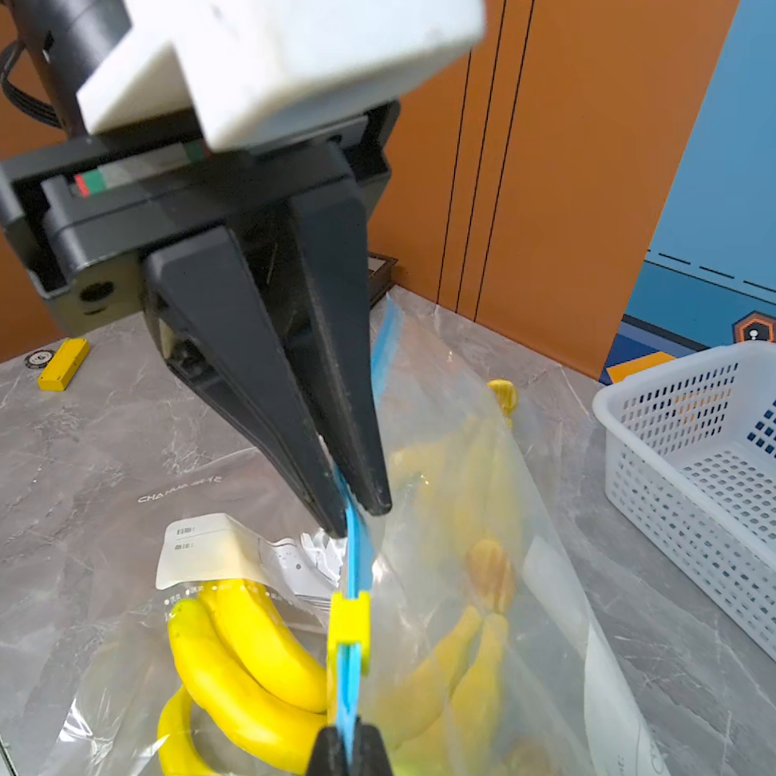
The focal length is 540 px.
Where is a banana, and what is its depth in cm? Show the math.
Location: (247, 618)
Endpoints: (218, 581), (317, 712)
Size in pixels = sqrt((317 - 218)^2 + (712 - 581)^2) = 164 px
Physical size: about 10.1 cm
Depth = focal length * physical size / size in pixels = 540 * 10.1 / 164 = 33.3 cm
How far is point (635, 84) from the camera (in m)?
0.556
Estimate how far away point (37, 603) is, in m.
0.458
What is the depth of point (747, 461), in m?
0.584
